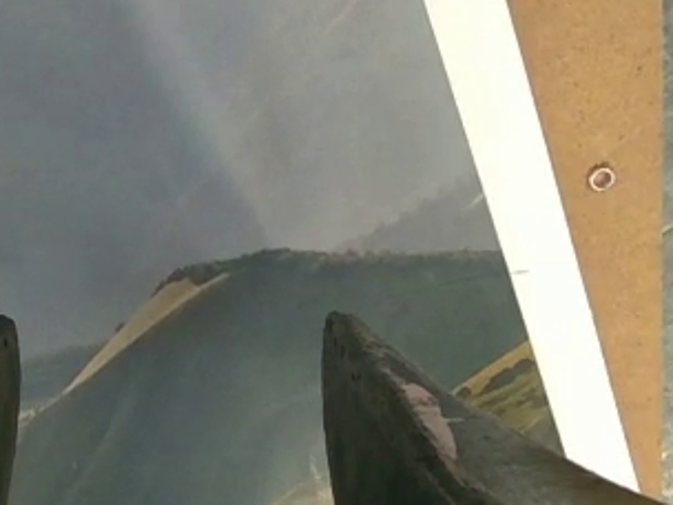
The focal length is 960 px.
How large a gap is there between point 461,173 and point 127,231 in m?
0.060

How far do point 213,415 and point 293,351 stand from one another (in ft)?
0.067

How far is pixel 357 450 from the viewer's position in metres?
0.120

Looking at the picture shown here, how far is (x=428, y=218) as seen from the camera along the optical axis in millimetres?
176

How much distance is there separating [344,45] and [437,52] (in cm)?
1.6

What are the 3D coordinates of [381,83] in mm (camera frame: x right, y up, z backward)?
(7, 28, -162)

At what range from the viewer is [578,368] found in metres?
0.199

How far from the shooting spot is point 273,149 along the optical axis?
6.43 inches

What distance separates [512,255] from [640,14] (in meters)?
0.047

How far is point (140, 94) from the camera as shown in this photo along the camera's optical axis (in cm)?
15.4

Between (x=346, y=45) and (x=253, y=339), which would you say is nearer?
(x=346, y=45)

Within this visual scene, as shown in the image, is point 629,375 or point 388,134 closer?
point 388,134

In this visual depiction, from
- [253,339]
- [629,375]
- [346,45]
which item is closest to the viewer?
[346,45]

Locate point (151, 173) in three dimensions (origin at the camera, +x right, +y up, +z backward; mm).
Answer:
(-32, 13, -160)

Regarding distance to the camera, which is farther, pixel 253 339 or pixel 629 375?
pixel 629 375

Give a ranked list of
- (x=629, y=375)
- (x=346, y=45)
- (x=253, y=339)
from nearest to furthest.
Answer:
(x=346, y=45) < (x=253, y=339) < (x=629, y=375)

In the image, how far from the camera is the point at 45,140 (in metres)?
0.154

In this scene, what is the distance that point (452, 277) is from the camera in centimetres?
18.3

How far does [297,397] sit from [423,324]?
0.028 meters

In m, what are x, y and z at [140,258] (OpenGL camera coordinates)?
(-0.035, -0.001, -0.167)

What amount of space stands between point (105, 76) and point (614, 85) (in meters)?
0.086

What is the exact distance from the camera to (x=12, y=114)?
0.150 m

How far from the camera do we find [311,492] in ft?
0.652
